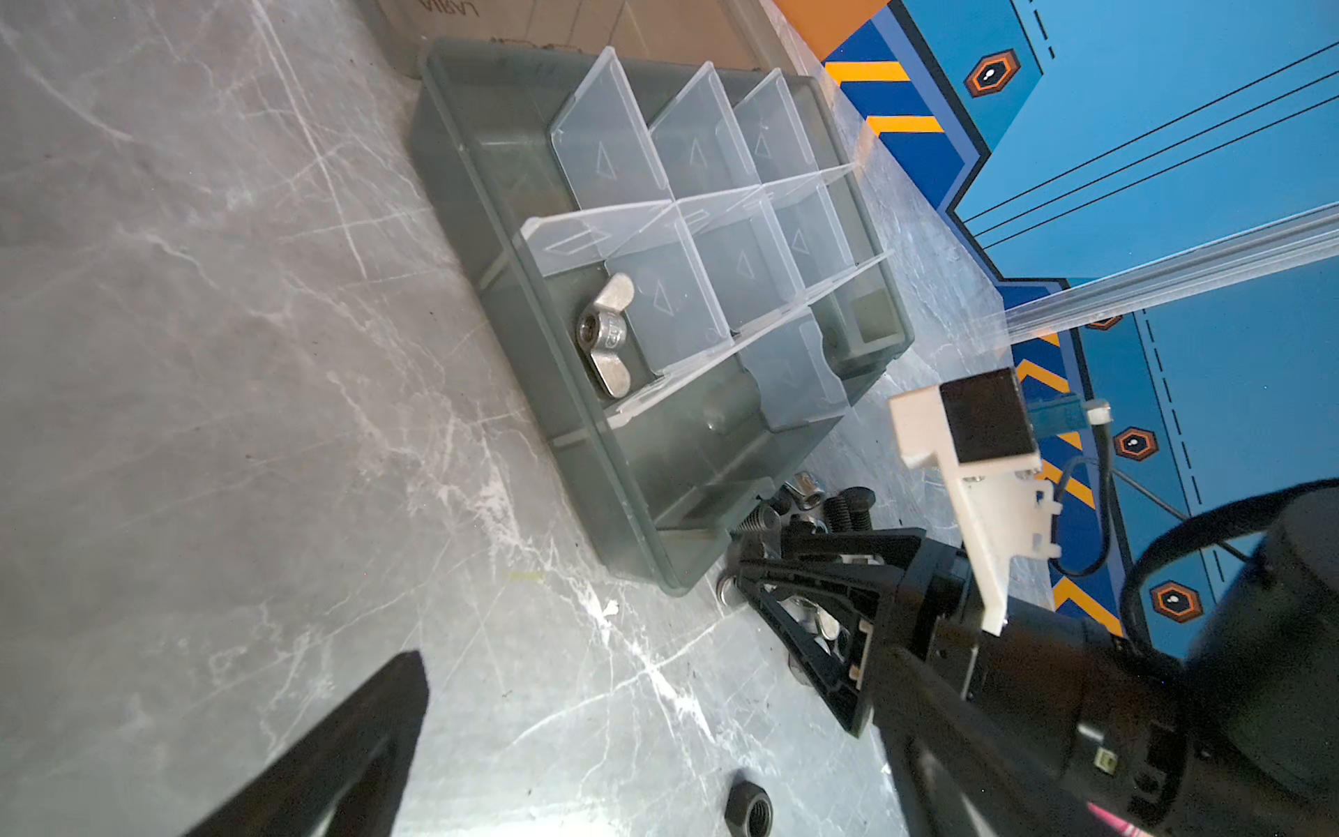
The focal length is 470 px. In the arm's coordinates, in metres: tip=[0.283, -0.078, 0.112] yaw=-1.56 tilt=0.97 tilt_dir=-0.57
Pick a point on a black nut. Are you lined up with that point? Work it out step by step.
Black nut: pixel (750, 803)
Spot straight below the gripper: (470, 630)
Error right in the image ≈ 0.135 m
Error up in the image ≈ -0.080 m
Image right, in the arm's axes = (cos(yaw), sin(yaw)) = (cos(-1.56), sin(-1.56)) = (0.011, -1.000)
Image up, in the arm's axes = (-sin(yaw), cos(yaw)) = (1.000, 0.011)
Move = error right × image right + error up × image up = 0.135 × (0.011, -1.000) + (-0.080) × (1.000, 0.011) = (-0.079, -0.136) m
Goal = tip + move = (0.283, -0.078) + (-0.079, -0.136) = (0.204, -0.214) m
Distance to move = √((-0.079)² + (-0.136)²) = 0.157 m
Lined up (within 0.02 m)? 0.157 ≥ 0.02, so no
